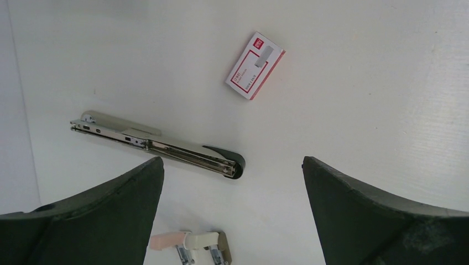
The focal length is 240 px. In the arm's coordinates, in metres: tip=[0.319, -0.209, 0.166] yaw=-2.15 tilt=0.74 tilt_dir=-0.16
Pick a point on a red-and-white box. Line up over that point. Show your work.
Red-and-white box: at (261, 56)
Where the gripper would land: (279, 122)
Offset right in the image ≈ -0.021 m
Offset up in the image ≈ 0.077 m
Image right, in the arm's axes = (cos(yaw), sin(yaw)) = (cos(-2.15), sin(-2.15)) = (-0.547, -0.837)
Image up, in the arm's axes = (-sin(yaw), cos(yaw)) = (0.837, -0.547)
Move = offset right × image right + offset up × image up = -0.021 × (-0.547, -0.837) + 0.077 × (0.837, -0.547) = (0.076, -0.025) m
New position = tip + move = (0.319, -0.209) + (0.076, -0.025) = (0.395, -0.234) m
Distance to move = √(0.076² + (-0.025)²) = 0.080 m
Lined up to begin with (within 0.02 m)? 0.080 ≥ 0.02, so no
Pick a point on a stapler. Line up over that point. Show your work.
Stapler: at (98, 124)
Where the gripper would land: (279, 122)
Offset right in the image ≈ -0.282 m
Offset up in the image ≈ -0.016 m
Image right, in the arm's axes = (cos(yaw), sin(yaw)) = (cos(-2.15), sin(-2.15)) = (-0.547, -0.837)
Image up, in the arm's axes = (-sin(yaw), cos(yaw)) = (0.837, -0.547)
Move = offset right × image right + offset up × image up = -0.282 × (-0.547, -0.837) + (-0.016) × (0.837, -0.547) = (0.141, 0.245) m
New position = tip + move = (0.319, -0.209) + (0.141, 0.245) = (0.460, 0.036) m
Distance to move = √(0.141² + 0.245²) = 0.283 m
Lined up to begin with (within 0.02 m)? 0.283 ≥ 0.02, so no
